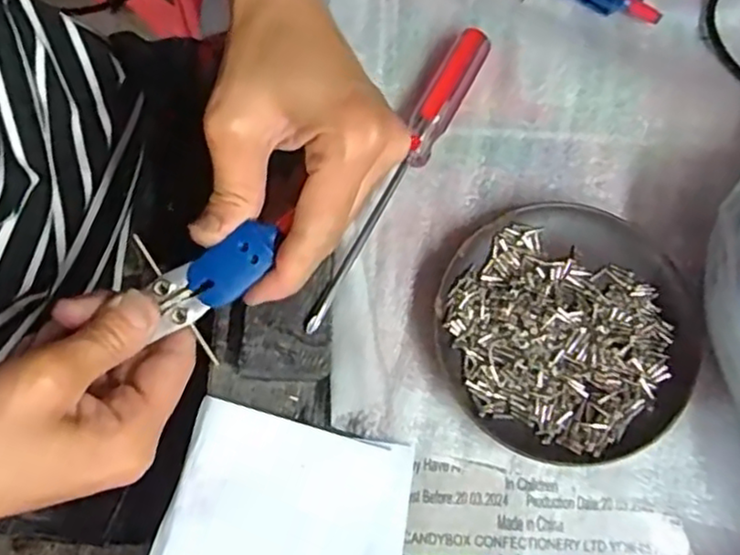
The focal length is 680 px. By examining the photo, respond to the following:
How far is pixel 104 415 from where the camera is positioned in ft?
0.80

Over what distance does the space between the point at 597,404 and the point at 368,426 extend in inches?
4.08

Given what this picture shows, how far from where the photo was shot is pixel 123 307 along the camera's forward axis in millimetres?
260

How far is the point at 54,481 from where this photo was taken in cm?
23.1

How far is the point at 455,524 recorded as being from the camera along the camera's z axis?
30.3cm

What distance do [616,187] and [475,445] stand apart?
150mm

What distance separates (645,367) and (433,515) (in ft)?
0.39

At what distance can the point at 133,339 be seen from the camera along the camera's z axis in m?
0.26

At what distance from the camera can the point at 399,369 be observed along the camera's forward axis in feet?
1.05

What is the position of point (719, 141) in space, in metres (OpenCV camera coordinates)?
(0.180, -0.070, 0.347)

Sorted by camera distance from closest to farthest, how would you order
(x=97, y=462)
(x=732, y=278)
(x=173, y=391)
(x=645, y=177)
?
1. (x=97, y=462)
2. (x=173, y=391)
3. (x=732, y=278)
4. (x=645, y=177)

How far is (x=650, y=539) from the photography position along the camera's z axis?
0.30 meters

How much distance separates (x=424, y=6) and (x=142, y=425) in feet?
0.86

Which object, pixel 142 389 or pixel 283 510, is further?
pixel 283 510

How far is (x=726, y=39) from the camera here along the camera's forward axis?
0.37 meters

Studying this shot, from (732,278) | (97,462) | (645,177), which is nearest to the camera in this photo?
(97,462)

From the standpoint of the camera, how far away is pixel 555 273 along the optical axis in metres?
0.33

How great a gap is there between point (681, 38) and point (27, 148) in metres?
0.35

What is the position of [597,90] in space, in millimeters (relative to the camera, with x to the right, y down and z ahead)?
(118, -97, 350)

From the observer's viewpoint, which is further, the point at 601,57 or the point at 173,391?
the point at 601,57

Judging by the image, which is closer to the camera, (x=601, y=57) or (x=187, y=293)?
(x=187, y=293)

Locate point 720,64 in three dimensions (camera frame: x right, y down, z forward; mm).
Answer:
(189, -115, 364)

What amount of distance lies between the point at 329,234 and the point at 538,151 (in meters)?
0.15
